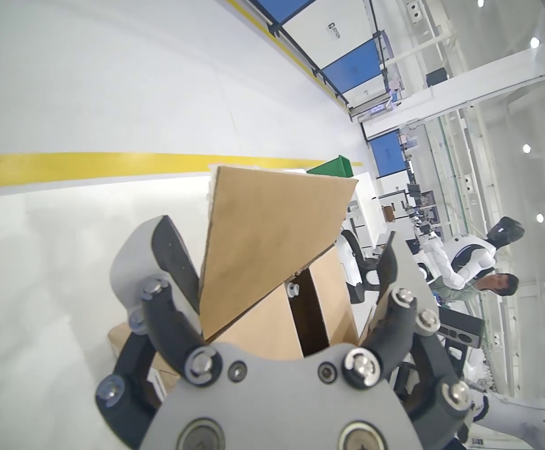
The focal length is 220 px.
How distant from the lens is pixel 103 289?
23.6 cm

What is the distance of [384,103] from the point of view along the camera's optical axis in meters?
5.225

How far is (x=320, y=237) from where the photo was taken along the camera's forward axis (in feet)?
0.949

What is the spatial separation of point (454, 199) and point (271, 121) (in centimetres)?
572.3

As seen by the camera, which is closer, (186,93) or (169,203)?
(169,203)

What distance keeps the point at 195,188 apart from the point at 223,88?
1507 mm

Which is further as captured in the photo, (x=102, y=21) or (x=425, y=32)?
(x=425, y=32)

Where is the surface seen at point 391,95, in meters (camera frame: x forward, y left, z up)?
(4.986, -2.936, 3.206)

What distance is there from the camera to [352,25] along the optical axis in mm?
2626

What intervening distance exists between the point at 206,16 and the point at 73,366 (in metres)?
2.195

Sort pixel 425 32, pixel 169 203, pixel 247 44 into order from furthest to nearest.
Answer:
pixel 425 32, pixel 247 44, pixel 169 203

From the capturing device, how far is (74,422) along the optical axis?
189 millimetres

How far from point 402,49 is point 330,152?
3.660m

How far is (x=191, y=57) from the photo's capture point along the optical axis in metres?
1.322

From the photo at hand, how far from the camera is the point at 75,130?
0.766m

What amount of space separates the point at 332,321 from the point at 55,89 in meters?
1.163

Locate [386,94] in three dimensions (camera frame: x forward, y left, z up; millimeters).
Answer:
(4979, -2805, 3229)

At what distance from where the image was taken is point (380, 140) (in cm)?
580.7

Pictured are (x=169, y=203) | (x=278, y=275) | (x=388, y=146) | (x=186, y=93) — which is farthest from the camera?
(x=388, y=146)

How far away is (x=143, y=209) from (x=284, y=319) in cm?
23.0

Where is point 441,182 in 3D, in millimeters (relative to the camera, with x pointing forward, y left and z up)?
(5336, -4469, 1128)

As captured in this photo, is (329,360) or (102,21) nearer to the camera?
(329,360)

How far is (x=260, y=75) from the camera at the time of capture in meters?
2.020
